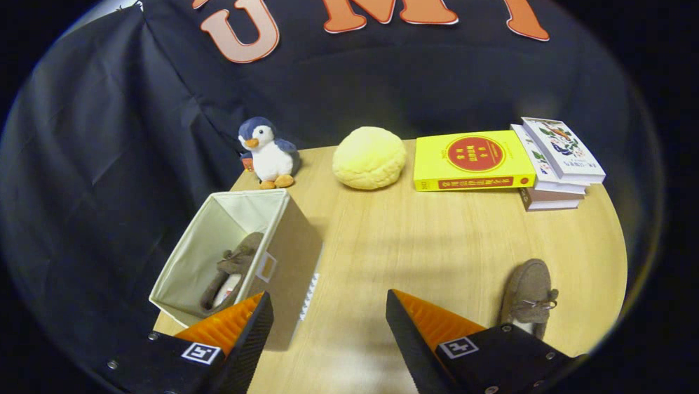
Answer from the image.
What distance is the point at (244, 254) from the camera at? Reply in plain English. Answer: It's 0.384 m away.
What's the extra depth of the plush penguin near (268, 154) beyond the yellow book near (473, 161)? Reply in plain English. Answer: Depth difference is 0.132 m.
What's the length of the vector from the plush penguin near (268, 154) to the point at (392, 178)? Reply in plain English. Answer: Straight line: 0.328 m.
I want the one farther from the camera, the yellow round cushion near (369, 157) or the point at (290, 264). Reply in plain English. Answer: the yellow round cushion near (369, 157)
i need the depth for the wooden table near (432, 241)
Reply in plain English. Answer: I'd estimate 0.395 m.
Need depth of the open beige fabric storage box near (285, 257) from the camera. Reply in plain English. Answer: Its depth is about 0.313 m.
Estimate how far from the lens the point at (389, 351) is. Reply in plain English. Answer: About 0.269 m.
